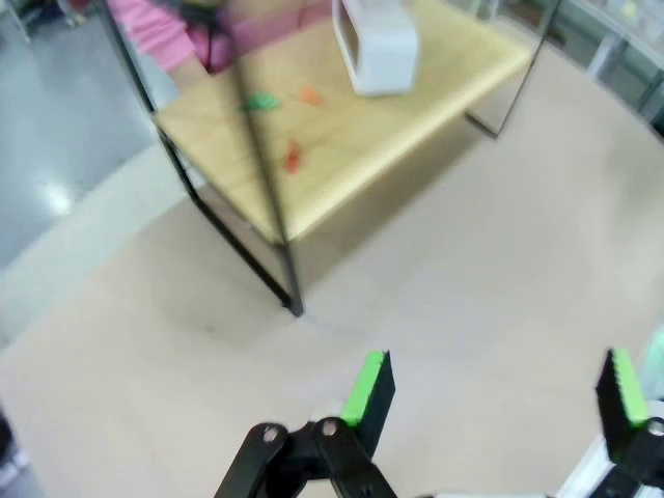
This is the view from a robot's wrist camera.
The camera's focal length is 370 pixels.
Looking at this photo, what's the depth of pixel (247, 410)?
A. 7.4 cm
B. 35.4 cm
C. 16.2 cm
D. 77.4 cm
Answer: B.
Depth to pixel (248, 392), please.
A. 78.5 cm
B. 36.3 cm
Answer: B.
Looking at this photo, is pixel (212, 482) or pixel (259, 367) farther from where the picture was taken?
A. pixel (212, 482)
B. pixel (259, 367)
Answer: B.
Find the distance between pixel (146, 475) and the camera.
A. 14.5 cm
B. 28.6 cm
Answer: B.
